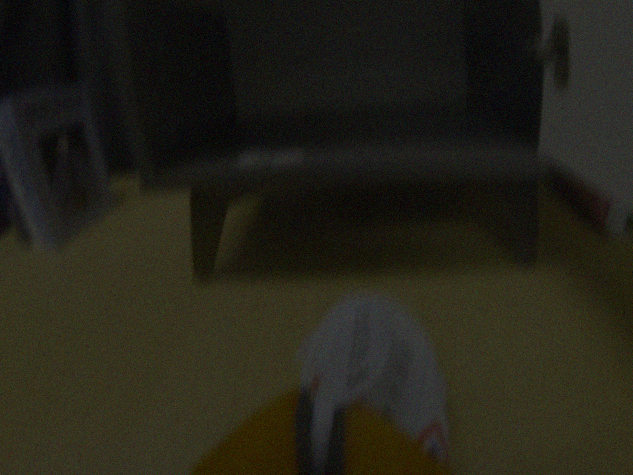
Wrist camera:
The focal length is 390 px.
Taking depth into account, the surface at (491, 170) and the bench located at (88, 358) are 0.372 meters apart.
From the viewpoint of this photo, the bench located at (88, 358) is 0.278 meters away.
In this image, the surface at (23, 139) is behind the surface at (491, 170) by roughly 0.120 meters.
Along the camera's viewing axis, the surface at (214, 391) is 0.248 meters out.
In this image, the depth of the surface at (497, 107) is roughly 0.395 meters.
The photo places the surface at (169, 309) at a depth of 0.338 meters.
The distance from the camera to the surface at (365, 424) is 0.119 meters.
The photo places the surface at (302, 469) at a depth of 0.091 meters.
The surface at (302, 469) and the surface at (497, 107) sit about 0.447 meters from each other.
